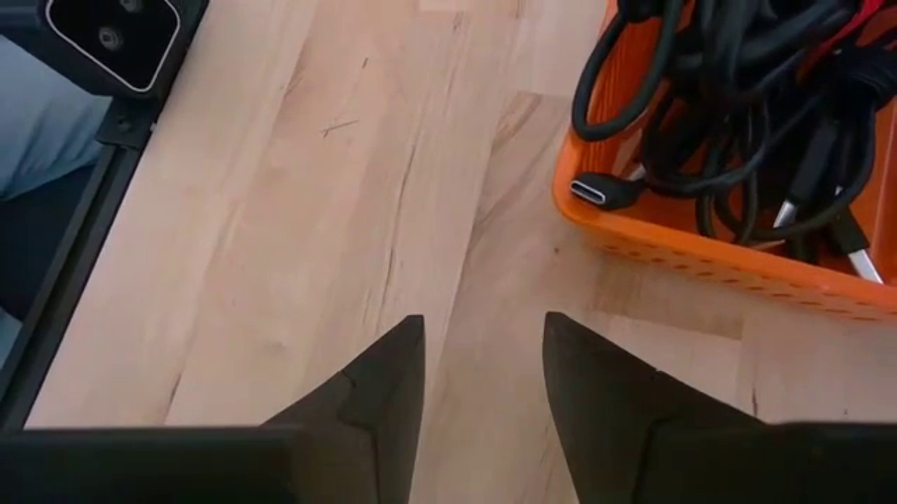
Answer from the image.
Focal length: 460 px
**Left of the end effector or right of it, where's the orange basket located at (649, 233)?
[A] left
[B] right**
[B] right

